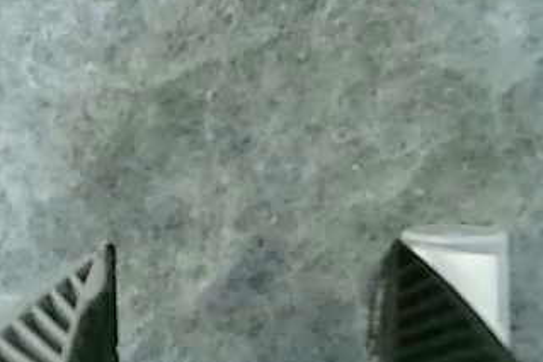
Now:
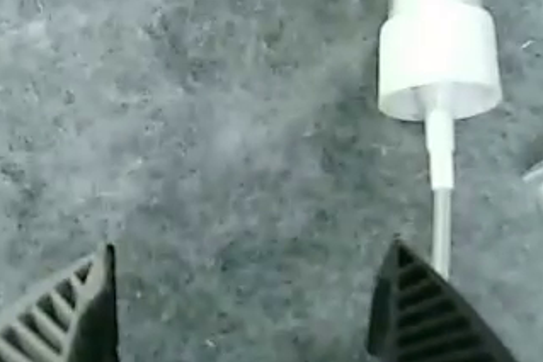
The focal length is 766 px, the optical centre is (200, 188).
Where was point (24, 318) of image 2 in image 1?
on the gripper
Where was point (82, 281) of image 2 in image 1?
on the gripper
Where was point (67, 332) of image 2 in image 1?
on the gripper
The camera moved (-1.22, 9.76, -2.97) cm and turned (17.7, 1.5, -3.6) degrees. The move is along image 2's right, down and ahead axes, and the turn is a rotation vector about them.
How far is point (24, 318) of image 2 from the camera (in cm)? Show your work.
Same point in image 1: it moves with the camera, so can't triangulate
Estimated depth ≈ 11.1 cm
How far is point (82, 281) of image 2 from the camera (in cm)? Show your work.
Same point in image 1: it moves with the camera, so can't triangulate
Estimated depth ≈ 12.2 cm
